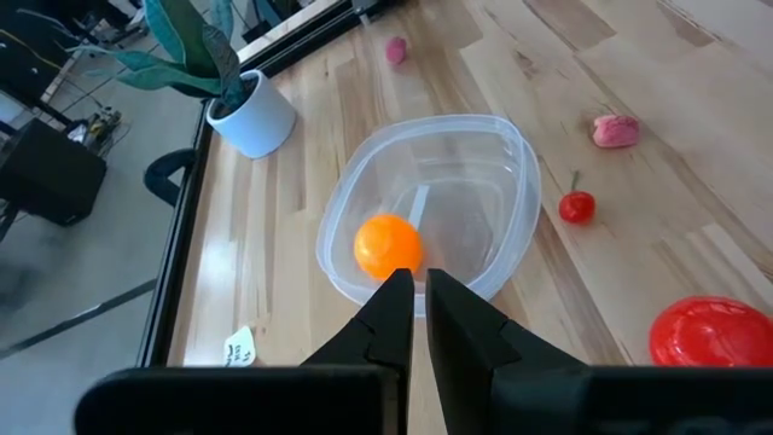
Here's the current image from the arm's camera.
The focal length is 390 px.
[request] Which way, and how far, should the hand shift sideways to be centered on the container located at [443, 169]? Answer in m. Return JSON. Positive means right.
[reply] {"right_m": 0.039}
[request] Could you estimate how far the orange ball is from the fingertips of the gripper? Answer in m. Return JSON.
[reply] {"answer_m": 0.188}
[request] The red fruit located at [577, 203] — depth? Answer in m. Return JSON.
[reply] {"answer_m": 0.272}
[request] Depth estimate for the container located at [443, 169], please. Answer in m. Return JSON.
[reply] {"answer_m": 0.364}
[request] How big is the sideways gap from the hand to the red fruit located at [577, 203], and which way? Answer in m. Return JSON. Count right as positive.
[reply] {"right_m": 0.121}
